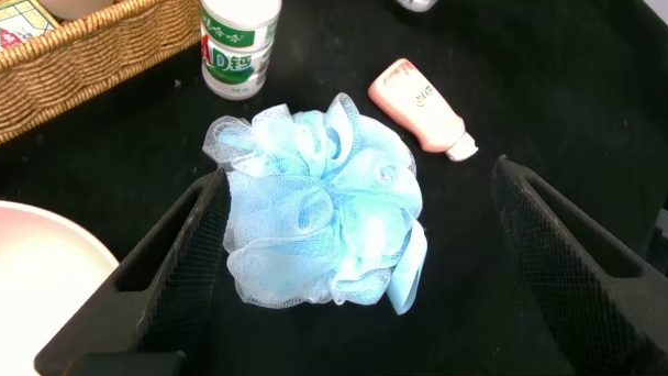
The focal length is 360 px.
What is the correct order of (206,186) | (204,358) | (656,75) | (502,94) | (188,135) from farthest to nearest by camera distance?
(656,75) > (502,94) > (188,135) > (204,358) > (206,186)

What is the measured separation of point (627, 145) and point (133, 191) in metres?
0.562

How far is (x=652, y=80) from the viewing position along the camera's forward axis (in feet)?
1.705

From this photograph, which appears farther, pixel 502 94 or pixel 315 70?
pixel 502 94

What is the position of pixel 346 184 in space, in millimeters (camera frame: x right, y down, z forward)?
(7, -2, 201)

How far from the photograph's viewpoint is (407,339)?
280mm

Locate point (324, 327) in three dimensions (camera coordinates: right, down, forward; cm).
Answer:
(-0.7, 10.3, 26.1)

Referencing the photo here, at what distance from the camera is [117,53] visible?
0.816 ft

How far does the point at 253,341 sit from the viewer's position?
0.243 m

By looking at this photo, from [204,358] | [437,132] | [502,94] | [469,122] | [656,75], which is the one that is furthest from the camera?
[656,75]

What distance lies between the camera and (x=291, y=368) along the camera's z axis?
245mm

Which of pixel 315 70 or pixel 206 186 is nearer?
pixel 206 186

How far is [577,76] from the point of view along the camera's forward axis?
46.6cm

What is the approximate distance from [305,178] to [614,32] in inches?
23.36

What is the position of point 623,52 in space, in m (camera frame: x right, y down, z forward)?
(0.426, -0.200, 0.520)

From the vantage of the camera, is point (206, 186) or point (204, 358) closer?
point (206, 186)

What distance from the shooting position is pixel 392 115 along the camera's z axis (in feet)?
1.093

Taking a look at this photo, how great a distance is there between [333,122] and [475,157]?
0.721 feet

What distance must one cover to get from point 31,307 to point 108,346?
0.204m

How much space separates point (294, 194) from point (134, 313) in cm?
13.1

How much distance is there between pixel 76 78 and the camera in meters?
0.239

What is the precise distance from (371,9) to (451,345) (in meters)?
0.342

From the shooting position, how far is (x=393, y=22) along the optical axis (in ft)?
1.276
